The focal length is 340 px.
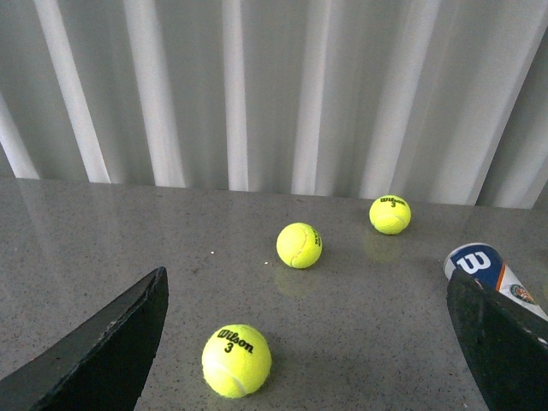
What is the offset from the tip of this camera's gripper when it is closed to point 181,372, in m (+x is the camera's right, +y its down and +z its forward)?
(-0.105, 0.148, 0.254)

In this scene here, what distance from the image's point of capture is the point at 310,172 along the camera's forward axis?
676mm

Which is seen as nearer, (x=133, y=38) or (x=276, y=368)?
(x=276, y=368)

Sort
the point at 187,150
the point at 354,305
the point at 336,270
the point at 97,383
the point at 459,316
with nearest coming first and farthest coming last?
1. the point at 97,383
2. the point at 459,316
3. the point at 354,305
4. the point at 336,270
5. the point at 187,150

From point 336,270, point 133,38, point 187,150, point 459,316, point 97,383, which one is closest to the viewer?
point 97,383

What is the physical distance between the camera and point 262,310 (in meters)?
0.44

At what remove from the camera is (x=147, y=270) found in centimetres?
48.8

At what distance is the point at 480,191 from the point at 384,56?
0.36 metres

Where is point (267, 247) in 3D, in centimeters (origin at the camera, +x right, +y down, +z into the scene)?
(-1.0, 5.9, 55.2)

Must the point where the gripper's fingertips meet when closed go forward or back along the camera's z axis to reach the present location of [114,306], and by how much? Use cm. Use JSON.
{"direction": "back", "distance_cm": 2.2}

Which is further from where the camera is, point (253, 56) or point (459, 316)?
point (253, 56)

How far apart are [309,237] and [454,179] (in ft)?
1.27

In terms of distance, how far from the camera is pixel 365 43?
562 mm

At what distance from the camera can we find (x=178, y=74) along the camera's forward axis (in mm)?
594

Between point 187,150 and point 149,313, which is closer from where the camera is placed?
point 149,313

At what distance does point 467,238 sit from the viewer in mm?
608

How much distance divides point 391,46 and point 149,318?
60.4 cm

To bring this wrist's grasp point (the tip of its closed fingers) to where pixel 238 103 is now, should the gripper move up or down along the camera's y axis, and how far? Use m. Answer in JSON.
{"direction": "up", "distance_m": 0.211}

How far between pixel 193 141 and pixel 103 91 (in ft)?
0.60

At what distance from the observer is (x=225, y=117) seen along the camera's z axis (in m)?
0.64

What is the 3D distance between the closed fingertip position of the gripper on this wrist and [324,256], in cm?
44.5

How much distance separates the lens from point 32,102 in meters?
0.65

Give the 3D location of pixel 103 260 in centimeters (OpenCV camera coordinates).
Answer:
(-25.1, 7.4, 50.2)

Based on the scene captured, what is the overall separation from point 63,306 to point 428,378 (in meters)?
0.44

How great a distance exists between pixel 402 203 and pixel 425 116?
17.9 centimetres

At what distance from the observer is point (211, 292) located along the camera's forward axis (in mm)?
458

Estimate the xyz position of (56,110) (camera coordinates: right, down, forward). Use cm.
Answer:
(-41.9, -19.3, 65.5)
